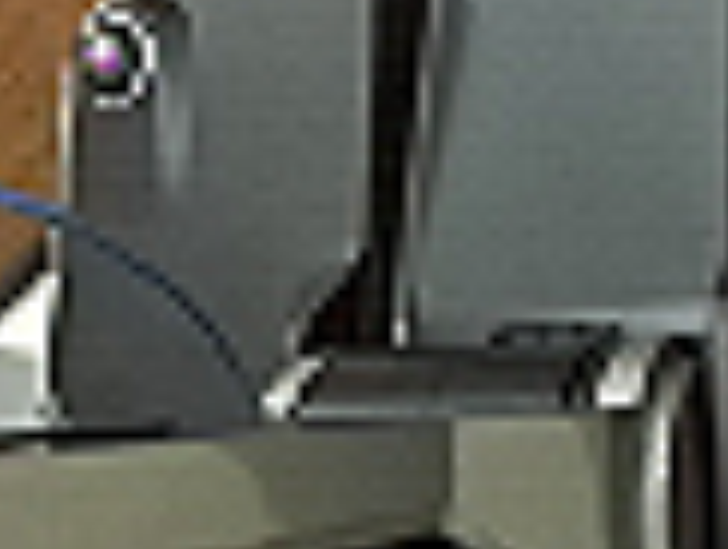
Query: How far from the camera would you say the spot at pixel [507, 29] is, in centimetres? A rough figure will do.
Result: 55 centimetres from the camera.
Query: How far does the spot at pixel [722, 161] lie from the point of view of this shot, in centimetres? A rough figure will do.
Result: Approximately 47 centimetres.
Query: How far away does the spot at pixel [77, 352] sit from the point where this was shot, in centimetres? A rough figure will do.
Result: I'd estimate 66 centimetres.
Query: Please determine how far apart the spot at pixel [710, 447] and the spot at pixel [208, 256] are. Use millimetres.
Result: ~321 millimetres
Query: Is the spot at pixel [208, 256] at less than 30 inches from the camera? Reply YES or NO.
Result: YES.
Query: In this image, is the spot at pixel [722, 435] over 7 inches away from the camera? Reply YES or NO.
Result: YES.
